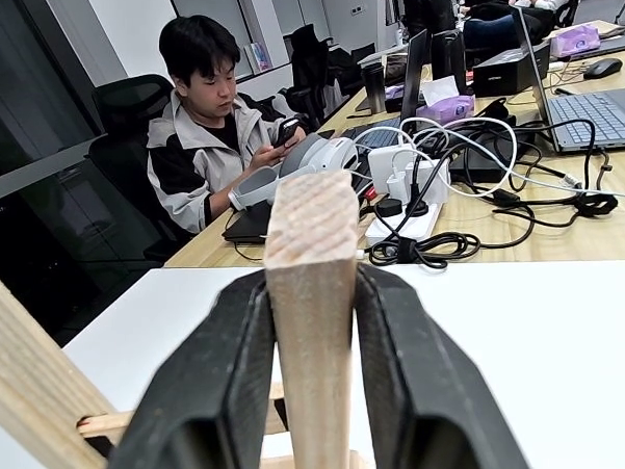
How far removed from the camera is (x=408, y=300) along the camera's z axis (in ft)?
0.23

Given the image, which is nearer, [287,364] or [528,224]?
[287,364]

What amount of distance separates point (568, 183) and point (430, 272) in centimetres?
28.5

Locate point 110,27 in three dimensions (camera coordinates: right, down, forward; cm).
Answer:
(-79.4, -81.3, 129.3)

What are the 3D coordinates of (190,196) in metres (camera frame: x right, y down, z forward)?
(-0.363, -0.114, 0.954)

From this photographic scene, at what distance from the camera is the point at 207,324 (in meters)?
0.07

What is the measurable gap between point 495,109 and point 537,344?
0.59 m

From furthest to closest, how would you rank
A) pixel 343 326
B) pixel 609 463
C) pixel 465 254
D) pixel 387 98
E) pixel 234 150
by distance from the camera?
1. pixel 387 98
2. pixel 234 150
3. pixel 465 254
4. pixel 609 463
5. pixel 343 326

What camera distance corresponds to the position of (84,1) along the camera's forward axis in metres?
1.23

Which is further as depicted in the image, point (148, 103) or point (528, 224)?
point (148, 103)

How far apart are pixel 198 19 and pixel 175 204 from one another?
486mm

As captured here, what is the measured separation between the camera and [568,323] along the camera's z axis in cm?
27.8

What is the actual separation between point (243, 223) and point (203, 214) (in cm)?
35.1

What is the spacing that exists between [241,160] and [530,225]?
33.31 inches

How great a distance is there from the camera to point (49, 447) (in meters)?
0.14

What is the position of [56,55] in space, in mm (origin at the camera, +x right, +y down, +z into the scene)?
(-1085, -757, 1381)

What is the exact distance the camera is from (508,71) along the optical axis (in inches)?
36.90

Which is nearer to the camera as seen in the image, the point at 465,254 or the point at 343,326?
the point at 343,326

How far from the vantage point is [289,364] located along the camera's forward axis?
91 mm

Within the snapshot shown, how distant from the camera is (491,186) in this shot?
20.85 inches

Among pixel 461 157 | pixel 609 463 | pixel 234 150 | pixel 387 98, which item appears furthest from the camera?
pixel 387 98

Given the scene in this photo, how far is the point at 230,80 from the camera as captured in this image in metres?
0.92
